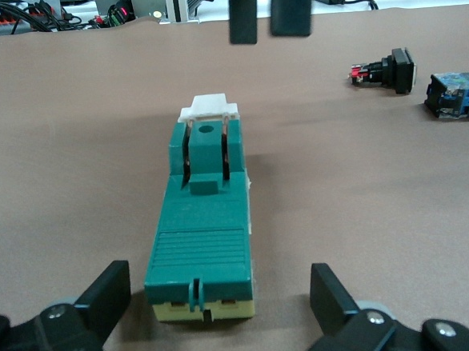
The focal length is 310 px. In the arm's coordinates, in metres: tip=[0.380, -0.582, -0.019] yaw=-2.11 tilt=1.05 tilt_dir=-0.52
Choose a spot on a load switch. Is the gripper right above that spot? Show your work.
Load switch: pixel (206, 223)
Spot straight below the gripper: (220, 279)
Error right in the image ≈ -0.003 m
Error up in the image ≈ 0.003 m
Image right, in the arm's axes = (cos(yaw), sin(yaw)) = (cos(-2.11), sin(-2.11)) = (-0.513, -0.858)
Image up, in the arm's axes = (-sin(yaw), cos(yaw)) = (0.858, -0.513)
Move = error right × image right + error up × image up = -0.003 × (-0.513, -0.858) + 0.003 × (0.858, -0.513) = (0.004, 0.001) m
Target = tip + move = (0.380, -0.582) + (0.004, 0.001) = (0.384, -0.581) m
Distance to move = √(0.004² + 0.001²) = 0.004 m
Lined up (within 0.02 m)? 0.004 < 0.02, so yes
